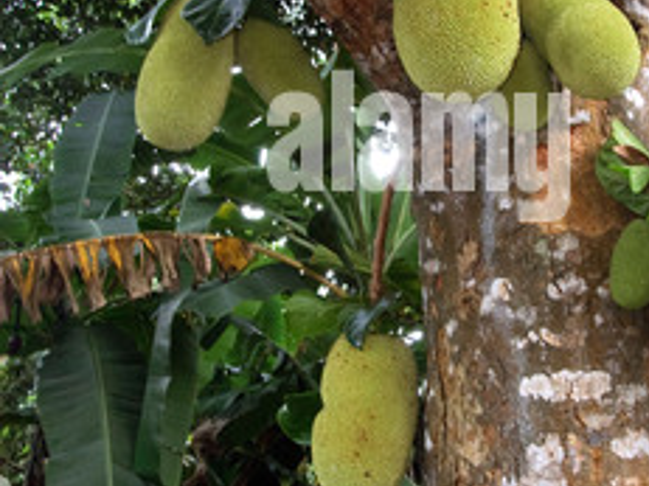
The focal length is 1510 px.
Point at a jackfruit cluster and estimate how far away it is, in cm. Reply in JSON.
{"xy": [206, 77], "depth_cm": 300.9}
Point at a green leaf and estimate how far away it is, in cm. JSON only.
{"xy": [99, 456], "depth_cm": 366.0}
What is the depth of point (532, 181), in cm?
266.7
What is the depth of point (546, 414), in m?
2.507
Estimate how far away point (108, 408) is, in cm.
374.2
